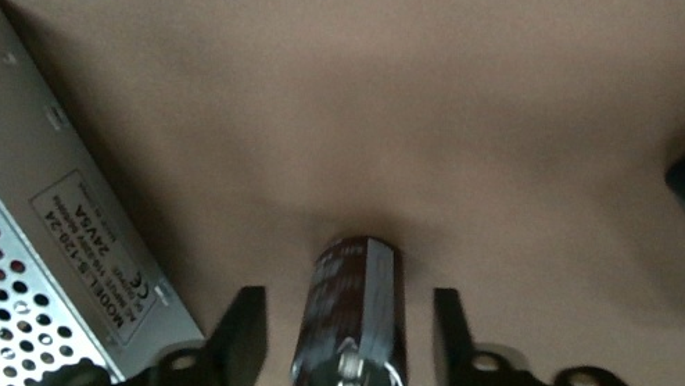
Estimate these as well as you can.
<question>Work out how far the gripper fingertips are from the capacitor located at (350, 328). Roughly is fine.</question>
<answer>4cm</answer>
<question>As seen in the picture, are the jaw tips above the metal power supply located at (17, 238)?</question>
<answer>no</answer>
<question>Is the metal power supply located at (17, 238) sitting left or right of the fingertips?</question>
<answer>left</answer>
